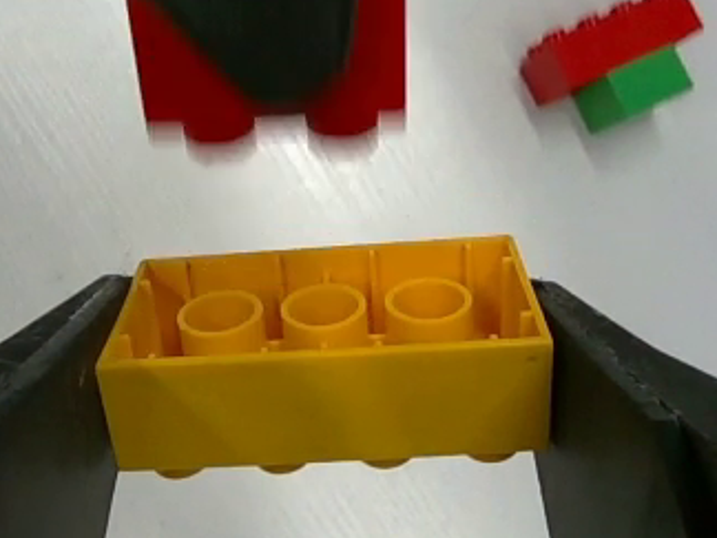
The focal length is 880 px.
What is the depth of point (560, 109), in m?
0.35
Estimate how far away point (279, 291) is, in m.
0.15
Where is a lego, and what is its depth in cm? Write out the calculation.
Pixel: (392, 355)
Edge pixels: (98, 372), (549, 344)
Size in pixels = √((549 - 98)² + (372 - 344)²) = 452 px
Real size ≈ 6.2 cm
Depth = focal length · real size / size in pixels = 880 · 6.2 / 452 = 12.1 cm
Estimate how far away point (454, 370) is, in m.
0.12
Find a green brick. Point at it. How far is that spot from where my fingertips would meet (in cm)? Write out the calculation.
Where the fingertips would meet: pixel (324, 298), depth ≈ 14.9 cm
Green brick: pixel (634, 89), depth ≈ 32.6 cm
Ahead = object depth - fingertip depth = 32.6 - 14.9 = 17.7 cm
Right of the fingertips ≈ 11.6 cm
Down from the fingertips ≈ -5.3 cm
Straight-line distance = √(ahead² + right² + down²) = √(17.7² + 11.6² + (-5.3)²) = 21.8 cm
